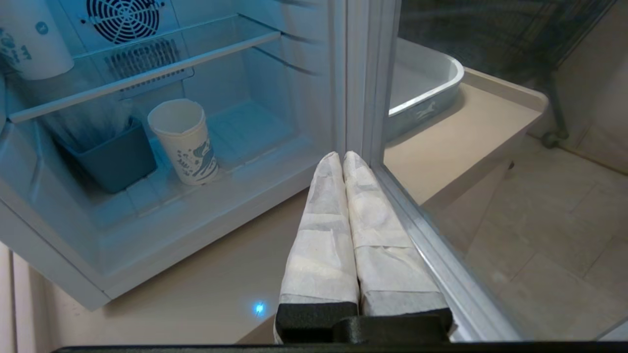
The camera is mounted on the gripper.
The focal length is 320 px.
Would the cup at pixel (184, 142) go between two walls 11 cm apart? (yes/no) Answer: Yes
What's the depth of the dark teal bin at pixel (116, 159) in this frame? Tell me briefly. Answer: 42.0 cm from the camera.
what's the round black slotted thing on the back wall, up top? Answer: a fan or vent grille
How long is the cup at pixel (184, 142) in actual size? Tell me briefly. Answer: 11.5 cm or so.
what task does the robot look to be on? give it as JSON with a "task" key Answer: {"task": "opening or closing the fridge door"}
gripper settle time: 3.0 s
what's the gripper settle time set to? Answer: The gripper settle time is 3.0 s.
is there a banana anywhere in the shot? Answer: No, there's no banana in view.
